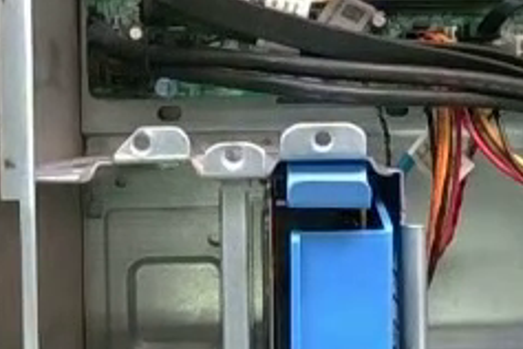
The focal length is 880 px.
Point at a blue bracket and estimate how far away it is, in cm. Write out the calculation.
Position in the image: (343, 268)
Opposite edges: (290, 262), (396, 262)
Span in the image = 396 - 290 = 106 px
True span ≈ 2.1 cm
Depth = focal length * true span / span in the image = 880 * 2.1 / 106 = 17.4 cm
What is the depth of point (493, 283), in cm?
33.4
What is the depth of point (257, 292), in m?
0.185
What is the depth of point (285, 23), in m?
0.245
